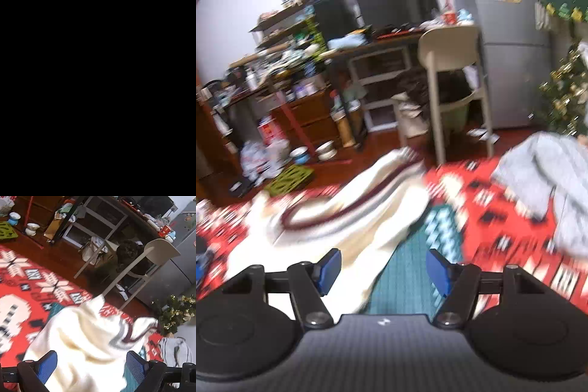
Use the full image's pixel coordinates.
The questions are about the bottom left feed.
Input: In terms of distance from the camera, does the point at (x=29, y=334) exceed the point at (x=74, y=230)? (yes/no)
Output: no
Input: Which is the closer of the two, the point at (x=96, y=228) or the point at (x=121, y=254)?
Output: the point at (x=121, y=254)
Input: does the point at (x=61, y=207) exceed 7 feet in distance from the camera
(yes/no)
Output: no
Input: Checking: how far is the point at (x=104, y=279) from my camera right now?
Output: around 5.1 feet
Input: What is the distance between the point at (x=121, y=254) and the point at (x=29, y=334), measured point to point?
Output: around 2.7 feet
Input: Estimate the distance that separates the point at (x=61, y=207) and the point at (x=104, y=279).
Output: around 2.9 feet
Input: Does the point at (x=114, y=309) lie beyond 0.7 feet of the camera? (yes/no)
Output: yes
